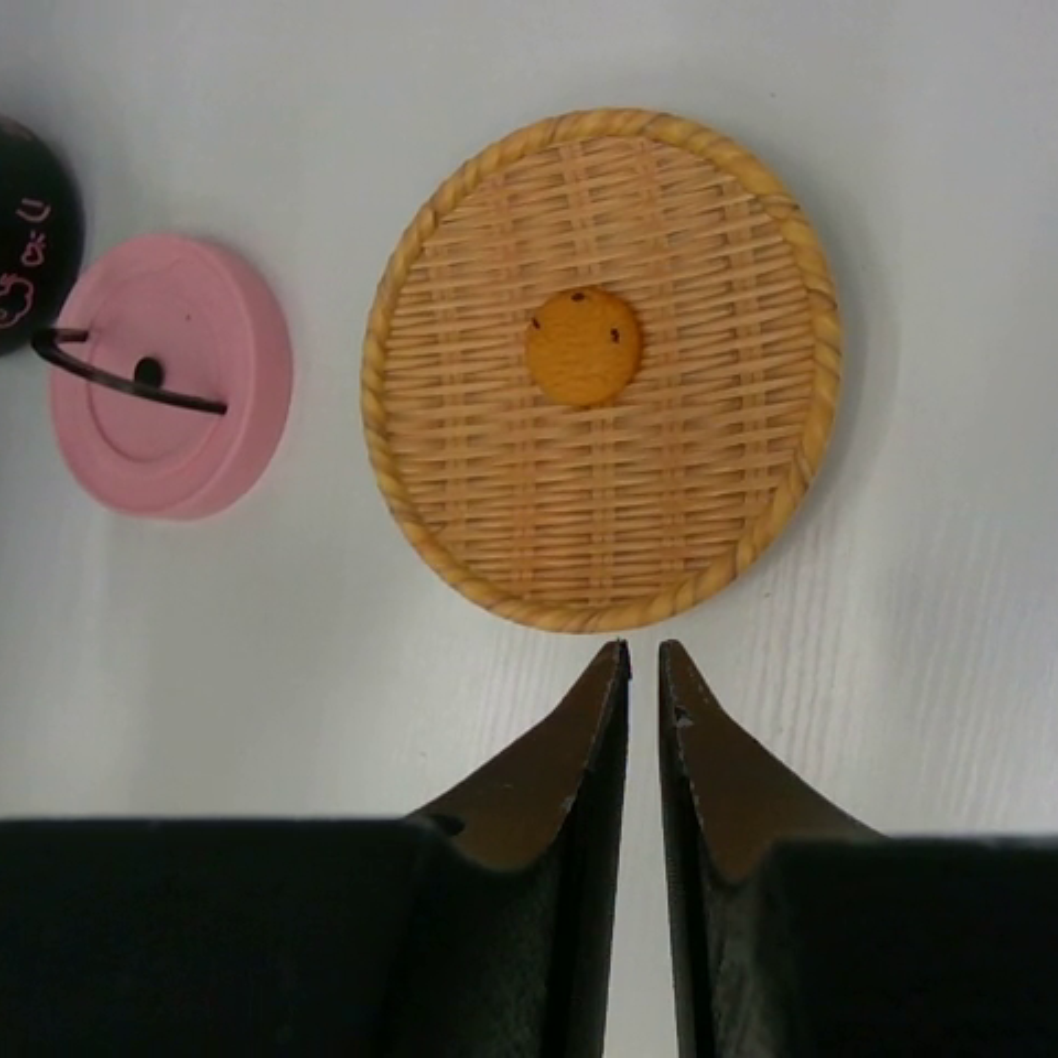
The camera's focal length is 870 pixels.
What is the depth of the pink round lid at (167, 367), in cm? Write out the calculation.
Actual size ≈ 12.2 cm
Opposite edges: (139, 239), (201, 517)
Size in the image = sqrt((201 - 139)^2 + (517 - 239)^2) = 285 px
Distance = focal length * actual size / size in the image = 870 * 12.2 / 285 = 37.2 cm
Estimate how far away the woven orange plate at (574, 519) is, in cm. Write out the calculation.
Actual size ≈ 17.4 cm
Opposite edges: (600, 111), (600, 629)
Size in the image = 629 - 111 = 518 px
Distance = focal length * actual size / size in the image = 870 * 17.4 / 518 = 29.2 cm
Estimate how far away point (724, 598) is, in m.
0.298
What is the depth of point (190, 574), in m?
0.381
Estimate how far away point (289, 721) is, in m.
0.362
